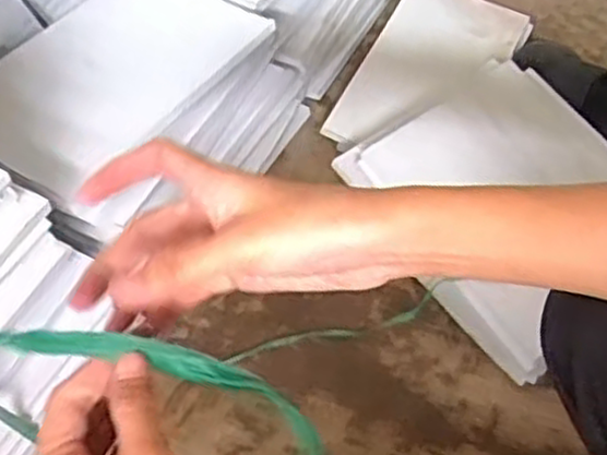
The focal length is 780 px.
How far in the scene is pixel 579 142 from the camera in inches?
30.37

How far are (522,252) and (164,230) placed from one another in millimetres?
166

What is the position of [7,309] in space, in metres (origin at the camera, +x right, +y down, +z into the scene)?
(-0.221, 0.061, 0.651)

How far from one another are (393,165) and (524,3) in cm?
35.2

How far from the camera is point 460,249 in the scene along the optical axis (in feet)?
1.090

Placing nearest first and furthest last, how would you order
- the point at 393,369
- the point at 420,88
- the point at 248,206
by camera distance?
the point at 248,206 < the point at 393,369 < the point at 420,88

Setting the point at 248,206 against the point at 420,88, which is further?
the point at 420,88

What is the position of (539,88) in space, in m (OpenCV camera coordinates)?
(0.255, -0.150, 0.807)

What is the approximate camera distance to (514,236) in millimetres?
328

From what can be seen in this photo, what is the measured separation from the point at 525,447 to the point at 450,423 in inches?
2.82

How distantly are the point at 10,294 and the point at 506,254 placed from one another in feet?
1.447

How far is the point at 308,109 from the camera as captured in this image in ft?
3.044

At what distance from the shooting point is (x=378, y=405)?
746 millimetres

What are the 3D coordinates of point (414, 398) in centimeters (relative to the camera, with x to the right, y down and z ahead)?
(10.6, 16.0, 73.3)

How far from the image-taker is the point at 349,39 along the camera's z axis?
3.168 ft

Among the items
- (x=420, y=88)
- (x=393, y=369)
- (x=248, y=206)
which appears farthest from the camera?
(x=420, y=88)

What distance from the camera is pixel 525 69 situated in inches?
32.31

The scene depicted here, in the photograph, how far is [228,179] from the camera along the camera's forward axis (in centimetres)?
34.9

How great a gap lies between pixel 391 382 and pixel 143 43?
1.344ft

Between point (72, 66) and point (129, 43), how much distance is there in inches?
2.32

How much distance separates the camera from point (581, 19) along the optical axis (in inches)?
37.58

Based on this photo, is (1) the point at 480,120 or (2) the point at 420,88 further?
(2) the point at 420,88
